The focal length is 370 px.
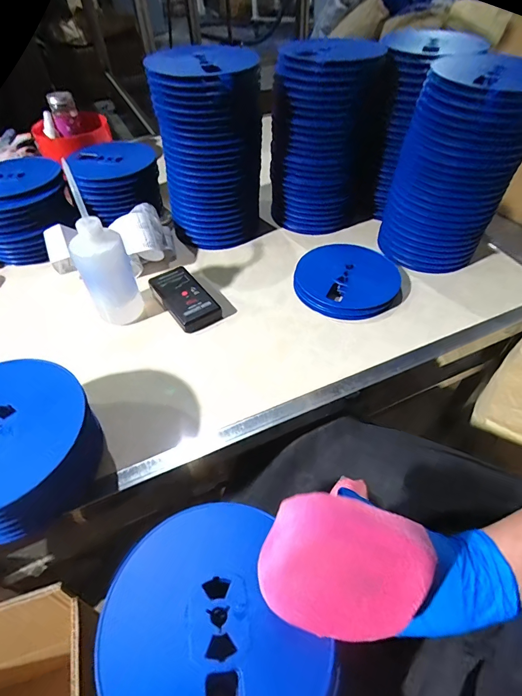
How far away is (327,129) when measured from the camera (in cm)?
62.0

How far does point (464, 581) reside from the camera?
28.2 centimetres

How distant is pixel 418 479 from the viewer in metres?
0.447

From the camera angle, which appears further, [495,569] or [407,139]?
[407,139]

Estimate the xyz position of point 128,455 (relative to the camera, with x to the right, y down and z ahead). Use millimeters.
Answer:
(-165, 134, 466)

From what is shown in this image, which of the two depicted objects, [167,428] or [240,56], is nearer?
[167,428]

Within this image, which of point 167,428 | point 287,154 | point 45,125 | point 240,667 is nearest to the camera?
point 240,667

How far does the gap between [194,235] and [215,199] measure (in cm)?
9.1

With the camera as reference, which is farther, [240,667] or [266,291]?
[266,291]

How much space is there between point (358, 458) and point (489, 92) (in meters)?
0.508

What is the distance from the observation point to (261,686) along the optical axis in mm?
262

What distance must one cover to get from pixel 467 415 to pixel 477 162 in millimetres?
612

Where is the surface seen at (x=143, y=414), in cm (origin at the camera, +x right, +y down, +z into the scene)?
(-15.4, 8.8, 49.3)

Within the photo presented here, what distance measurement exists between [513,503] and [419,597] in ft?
0.689

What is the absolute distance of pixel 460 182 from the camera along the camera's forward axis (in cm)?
59.9

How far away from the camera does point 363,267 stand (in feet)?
2.185

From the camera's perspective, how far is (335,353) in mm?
556

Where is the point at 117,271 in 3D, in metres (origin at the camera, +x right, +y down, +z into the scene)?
(-0.211, -0.113, 0.547)

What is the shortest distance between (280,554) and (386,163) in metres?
0.718

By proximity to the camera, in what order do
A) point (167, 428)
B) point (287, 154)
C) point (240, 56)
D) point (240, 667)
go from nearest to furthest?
point (240, 667)
point (167, 428)
point (240, 56)
point (287, 154)

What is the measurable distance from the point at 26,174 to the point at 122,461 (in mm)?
590

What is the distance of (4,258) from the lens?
69.5 centimetres

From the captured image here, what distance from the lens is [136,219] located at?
0.663 m
